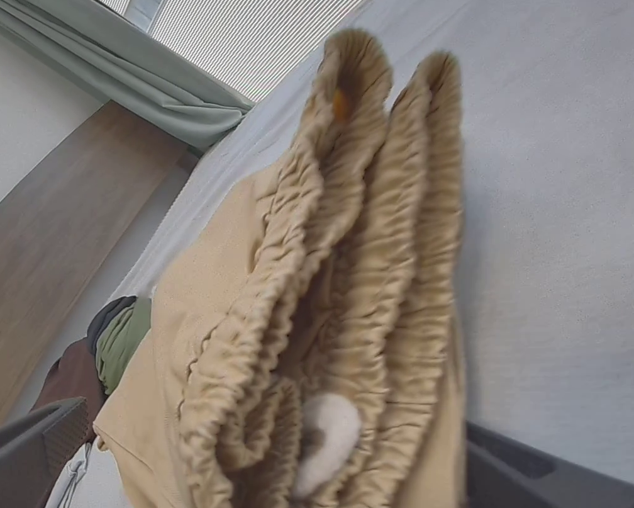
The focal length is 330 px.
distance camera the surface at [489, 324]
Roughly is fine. 10 cm, roughly.
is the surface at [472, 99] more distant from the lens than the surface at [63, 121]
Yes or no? no
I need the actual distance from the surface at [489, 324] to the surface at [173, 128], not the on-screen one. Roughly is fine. They're about 124 cm apart.
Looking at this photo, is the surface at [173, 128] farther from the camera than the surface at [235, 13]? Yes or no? yes
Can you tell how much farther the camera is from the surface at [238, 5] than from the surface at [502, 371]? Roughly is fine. That's about 79 cm.
